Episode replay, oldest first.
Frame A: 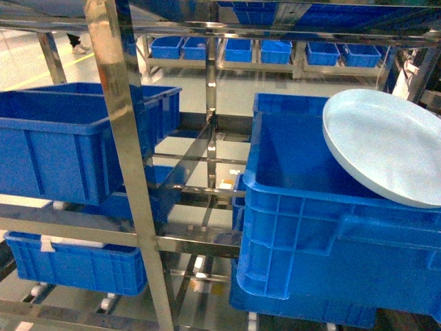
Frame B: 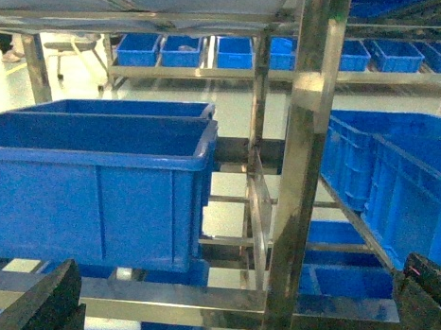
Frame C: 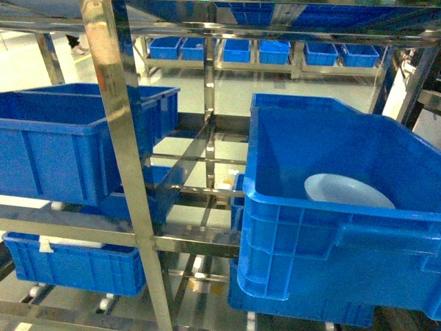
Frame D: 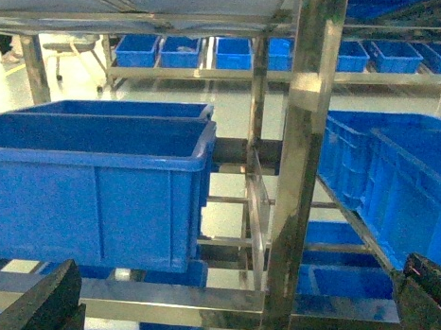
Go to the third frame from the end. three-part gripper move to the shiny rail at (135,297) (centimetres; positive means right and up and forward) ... -10.5, -31.3, 28.7
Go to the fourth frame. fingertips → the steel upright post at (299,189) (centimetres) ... 31.2
